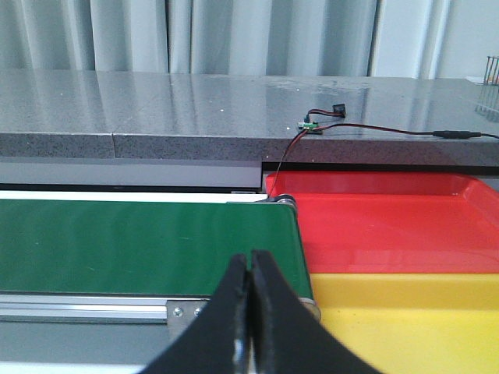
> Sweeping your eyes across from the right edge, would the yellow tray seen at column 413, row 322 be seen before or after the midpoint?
before
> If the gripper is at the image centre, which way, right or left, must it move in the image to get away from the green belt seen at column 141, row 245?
right
